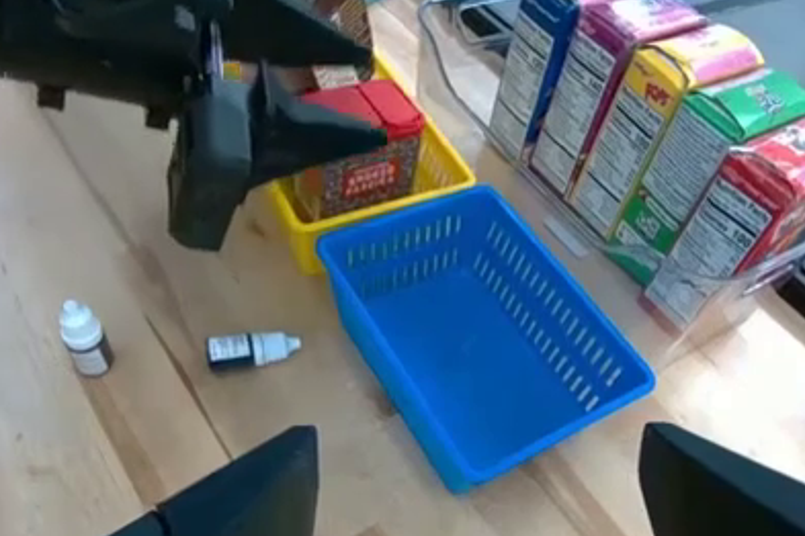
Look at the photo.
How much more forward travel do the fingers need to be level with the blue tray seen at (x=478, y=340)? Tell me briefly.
Something like 26.9 centimetres.
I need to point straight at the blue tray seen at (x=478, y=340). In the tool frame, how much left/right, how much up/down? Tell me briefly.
Move the gripper 1.4 centimetres right and 7.7 centimetres down.
